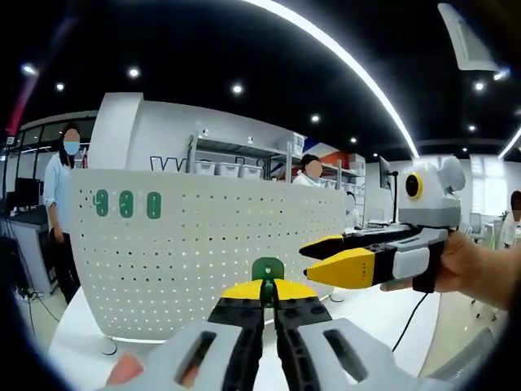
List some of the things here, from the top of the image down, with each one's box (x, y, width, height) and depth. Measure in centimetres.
white storage bin: [276, 132, 29, 25], 294.4 cm
metal shelving rack: [186, 134, 180, 85], 193.4 cm
white storage bin: [348, 154, 18, 22], 450.0 cm
black computer monitor: [379, 156, 13, 34], 166.0 cm
white storage bin: [195, 160, 21, 15], 207.7 cm
white storage bin: [215, 162, 25, 16], 222.1 cm
white storage bin: [239, 165, 24, 14], 237.4 cm
white pegboard: [71, 169, 273, 171], 24.3 cm
white storage bin: [326, 180, 10, 9], 340.9 cm

